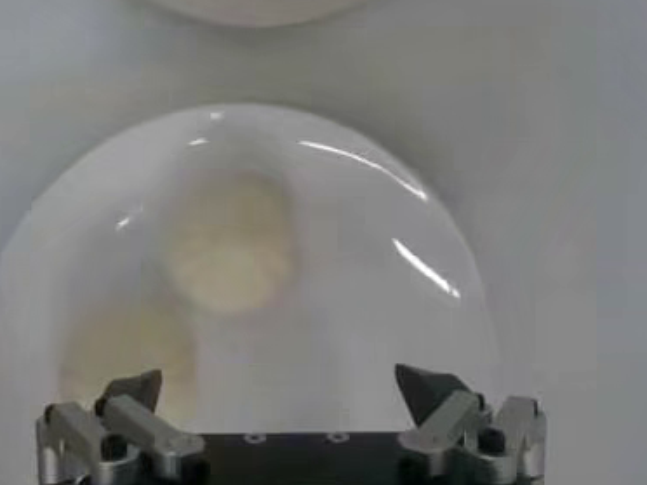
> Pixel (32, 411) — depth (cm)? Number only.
31.2
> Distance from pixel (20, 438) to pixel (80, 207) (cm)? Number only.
13.8
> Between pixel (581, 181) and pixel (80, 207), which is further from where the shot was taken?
pixel (581, 181)
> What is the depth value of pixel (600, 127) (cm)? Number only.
43.4
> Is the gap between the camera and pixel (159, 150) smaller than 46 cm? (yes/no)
yes
